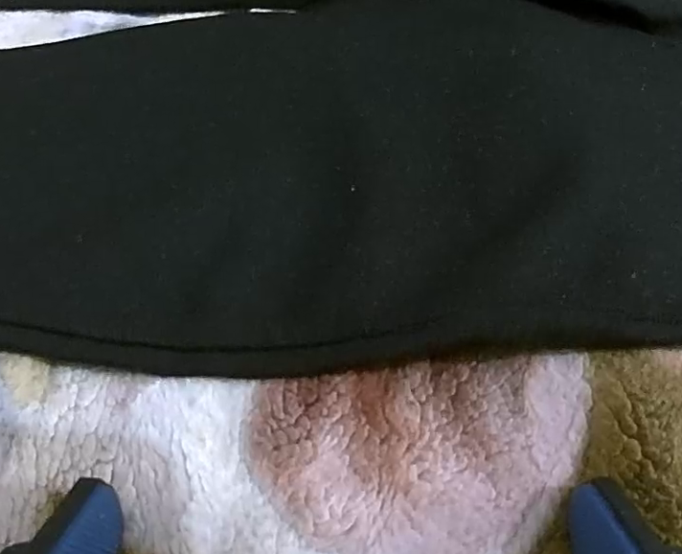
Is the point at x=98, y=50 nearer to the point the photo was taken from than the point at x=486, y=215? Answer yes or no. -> No
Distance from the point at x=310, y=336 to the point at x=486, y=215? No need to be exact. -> 2 inches
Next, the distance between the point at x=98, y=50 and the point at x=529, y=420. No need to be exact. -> 8 inches
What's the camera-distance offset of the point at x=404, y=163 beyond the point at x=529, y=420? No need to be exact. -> 2 inches
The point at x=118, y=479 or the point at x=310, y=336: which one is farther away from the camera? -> The point at x=310, y=336
